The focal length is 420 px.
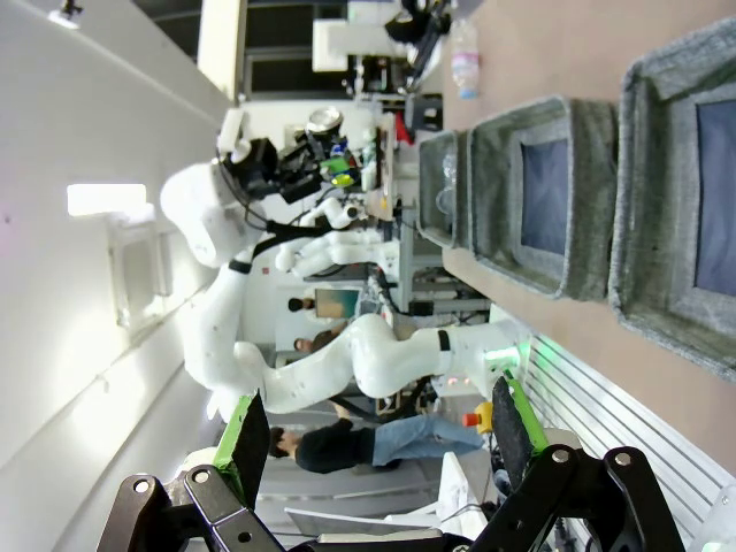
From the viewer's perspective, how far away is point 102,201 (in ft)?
7.52

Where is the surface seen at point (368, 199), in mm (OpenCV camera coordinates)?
(18, -560, 2686)

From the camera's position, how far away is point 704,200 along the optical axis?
0.27 meters

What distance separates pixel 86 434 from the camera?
74.67 inches

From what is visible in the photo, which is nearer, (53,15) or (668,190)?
(668,190)

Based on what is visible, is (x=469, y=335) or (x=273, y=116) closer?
(x=469, y=335)

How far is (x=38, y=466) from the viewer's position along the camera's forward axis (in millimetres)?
1411

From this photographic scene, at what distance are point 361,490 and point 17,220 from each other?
127.31 inches

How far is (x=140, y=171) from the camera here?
284.6cm

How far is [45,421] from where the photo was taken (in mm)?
1548

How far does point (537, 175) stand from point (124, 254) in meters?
2.78

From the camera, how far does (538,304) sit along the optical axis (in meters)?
0.60

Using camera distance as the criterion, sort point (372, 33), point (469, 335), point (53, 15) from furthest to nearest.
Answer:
point (372, 33) > point (53, 15) > point (469, 335)

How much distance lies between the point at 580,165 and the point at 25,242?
2.16 meters

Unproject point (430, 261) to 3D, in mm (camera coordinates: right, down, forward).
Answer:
(374, -143, 2412)

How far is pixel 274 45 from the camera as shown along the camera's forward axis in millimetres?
5159

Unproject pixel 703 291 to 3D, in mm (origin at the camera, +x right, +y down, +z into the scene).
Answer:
(282, 4, 272)

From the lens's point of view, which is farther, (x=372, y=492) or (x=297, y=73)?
(x=297, y=73)

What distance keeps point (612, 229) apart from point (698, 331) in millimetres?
160

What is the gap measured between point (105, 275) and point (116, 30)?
5.653ft

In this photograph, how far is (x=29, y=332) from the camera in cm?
152.3

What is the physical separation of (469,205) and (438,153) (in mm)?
358

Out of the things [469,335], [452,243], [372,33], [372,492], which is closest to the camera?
[452,243]
